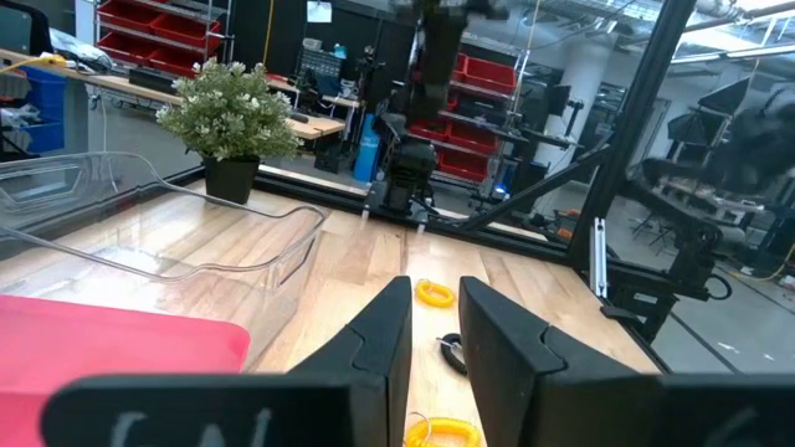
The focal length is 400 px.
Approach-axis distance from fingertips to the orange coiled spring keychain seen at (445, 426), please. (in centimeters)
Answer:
15.5 cm.
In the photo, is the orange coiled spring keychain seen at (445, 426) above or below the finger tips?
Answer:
Below.
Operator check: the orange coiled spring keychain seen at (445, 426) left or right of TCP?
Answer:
Right.
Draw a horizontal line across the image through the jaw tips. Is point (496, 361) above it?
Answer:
No.
